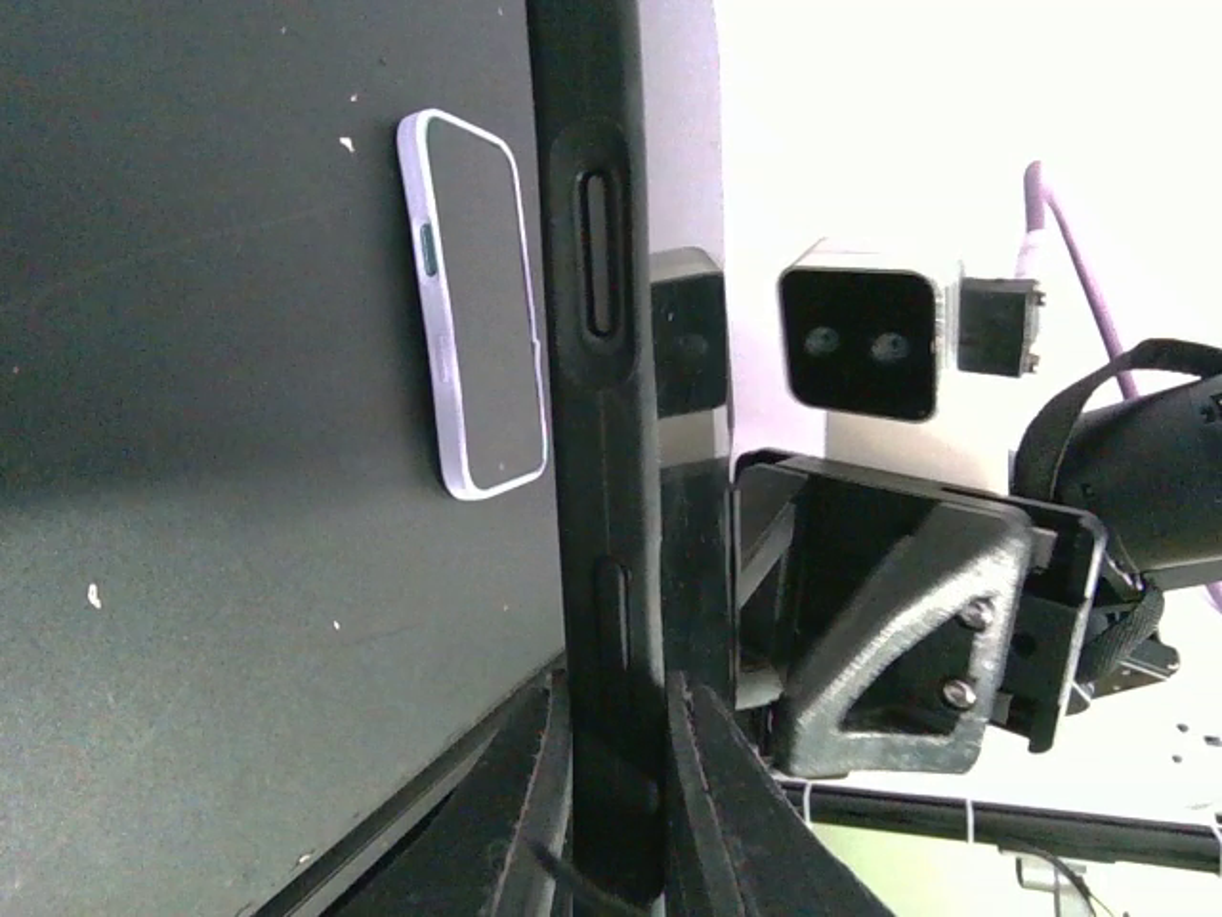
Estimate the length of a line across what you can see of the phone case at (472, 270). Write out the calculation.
Real size: about 15.2 cm
Endpoints: (452, 115), (503, 492)
Size in the image = sqrt((503 - 452)^2 + (492 - 115)^2) = 380 px
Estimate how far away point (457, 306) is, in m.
0.292
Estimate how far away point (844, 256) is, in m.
0.192
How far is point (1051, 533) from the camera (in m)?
0.182
